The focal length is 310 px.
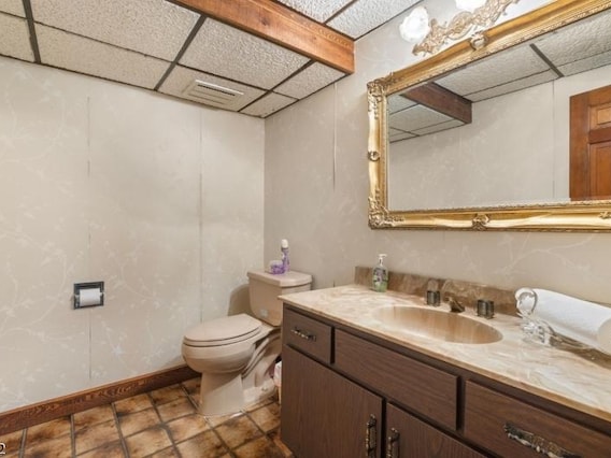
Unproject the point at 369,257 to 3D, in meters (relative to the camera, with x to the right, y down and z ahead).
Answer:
(0.34, 0.15, 1.72)

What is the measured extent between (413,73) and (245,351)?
5.45ft

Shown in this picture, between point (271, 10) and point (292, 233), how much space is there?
1.33 m

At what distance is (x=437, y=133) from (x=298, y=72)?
2.83 ft

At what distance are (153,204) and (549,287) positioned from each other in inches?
82.6

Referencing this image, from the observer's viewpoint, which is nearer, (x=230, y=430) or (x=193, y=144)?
(x=230, y=430)

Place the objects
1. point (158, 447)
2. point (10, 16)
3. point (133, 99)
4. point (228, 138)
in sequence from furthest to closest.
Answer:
point (228, 138)
point (133, 99)
point (158, 447)
point (10, 16)

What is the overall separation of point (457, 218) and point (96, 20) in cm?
176

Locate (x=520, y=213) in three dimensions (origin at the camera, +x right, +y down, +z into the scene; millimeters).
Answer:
(768, -56, 1161)

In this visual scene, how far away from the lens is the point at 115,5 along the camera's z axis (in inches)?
48.3

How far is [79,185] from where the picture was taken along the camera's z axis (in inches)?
69.8

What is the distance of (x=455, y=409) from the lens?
32.1 inches

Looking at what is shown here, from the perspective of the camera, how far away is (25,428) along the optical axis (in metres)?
1.62

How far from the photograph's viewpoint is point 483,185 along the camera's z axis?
127cm

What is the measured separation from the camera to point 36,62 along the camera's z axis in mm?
1624

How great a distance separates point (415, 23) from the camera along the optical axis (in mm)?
1388

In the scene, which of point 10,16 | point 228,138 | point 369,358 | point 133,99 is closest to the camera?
point 369,358

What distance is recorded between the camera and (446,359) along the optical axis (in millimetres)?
831

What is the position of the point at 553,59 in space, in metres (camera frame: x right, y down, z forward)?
(0.84, -0.58, 1.11)

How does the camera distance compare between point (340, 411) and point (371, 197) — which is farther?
point (371, 197)

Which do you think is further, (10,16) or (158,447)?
(158,447)

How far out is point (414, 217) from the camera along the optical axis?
1.48m

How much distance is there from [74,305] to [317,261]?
1.48 meters
